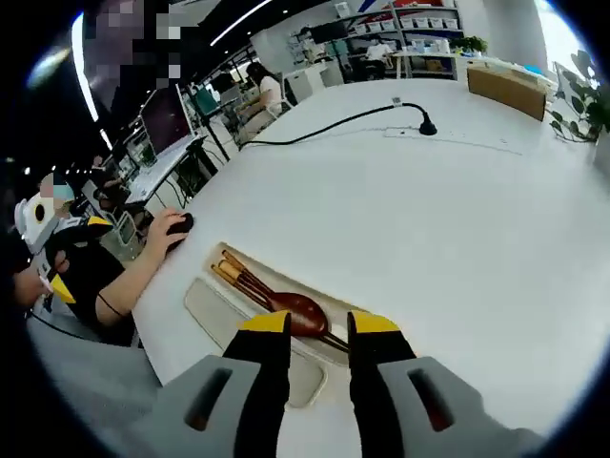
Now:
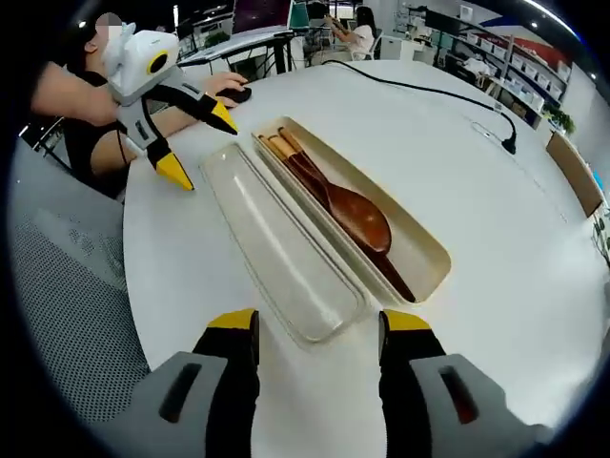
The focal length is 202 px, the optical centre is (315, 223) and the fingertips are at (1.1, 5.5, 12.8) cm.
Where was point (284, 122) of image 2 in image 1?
[223, 246]
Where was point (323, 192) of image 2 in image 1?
[270, 301]
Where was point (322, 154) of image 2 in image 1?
[259, 267]
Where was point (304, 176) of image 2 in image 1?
[254, 292]
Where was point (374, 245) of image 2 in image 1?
[318, 327]
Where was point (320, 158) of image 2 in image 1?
[260, 271]
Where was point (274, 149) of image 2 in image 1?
[224, 275]
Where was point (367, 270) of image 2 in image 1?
[320, 346]
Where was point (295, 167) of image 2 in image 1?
[245, 286]
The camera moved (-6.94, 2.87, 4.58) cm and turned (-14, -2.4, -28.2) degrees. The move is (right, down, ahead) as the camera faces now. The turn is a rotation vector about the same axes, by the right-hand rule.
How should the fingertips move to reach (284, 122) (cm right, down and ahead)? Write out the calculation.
Same point in image 1: (223, 246)
Lens distortion: too large to triangulate
Depth by eye: about 22.4 cm
Right of the camera: about -3.8 cm
Down from the camera: about -12.3 cm
From the fingertips = (right, down, depth) - fingertips = (-3.8, -12.3, 22.4) - (1.1, 5.5, 12.8) = (-4.9, -17.8, 9.6) cm
If I closed now, would that point be between the fingertips? no
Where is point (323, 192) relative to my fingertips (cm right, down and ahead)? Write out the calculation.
Same point in image 1: (270, 301)
Lens distortion: too large to triangulate
Depth by eye: about 16.8 cm
Right of the camera = (x - centre x) * depth / focal length = (323 - 315) * 16.8 / 202 = 0.7 cm
Down from the camera = (y - centre y) * depth / focal length = (192 - 223) * 16.8 / 202 = -2.6 cm
From the fingertips = (right, down, depth) - fingertips = (0.7, -2.6, 16.8) - (1.1, 5.5, 12.8) = (-0.4, -8.1, 4.0) cm
If I closed now, would that point be between the fingertips? no
